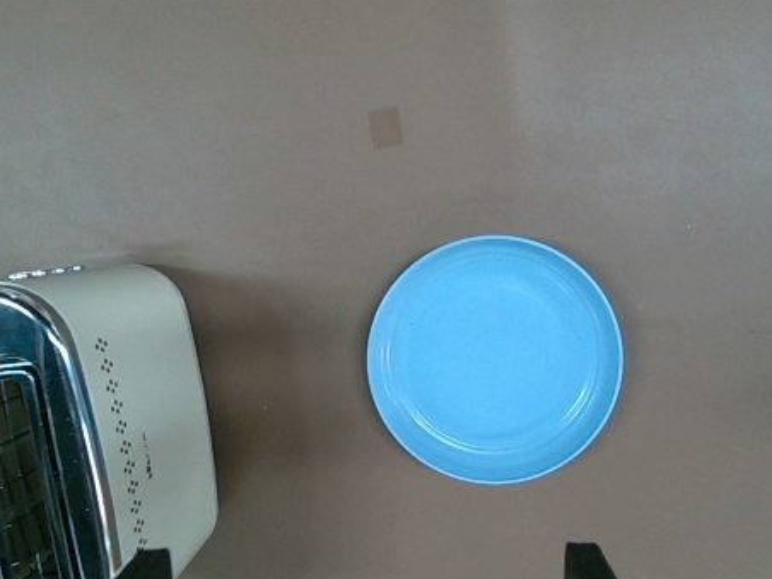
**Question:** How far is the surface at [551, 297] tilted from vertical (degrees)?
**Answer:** 83°

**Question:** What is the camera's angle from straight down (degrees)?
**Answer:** 9°

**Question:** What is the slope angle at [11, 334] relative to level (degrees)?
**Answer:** 0°

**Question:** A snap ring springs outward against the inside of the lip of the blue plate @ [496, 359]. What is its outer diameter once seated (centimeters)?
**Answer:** 18 cm

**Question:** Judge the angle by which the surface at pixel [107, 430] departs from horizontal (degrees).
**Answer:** 87°

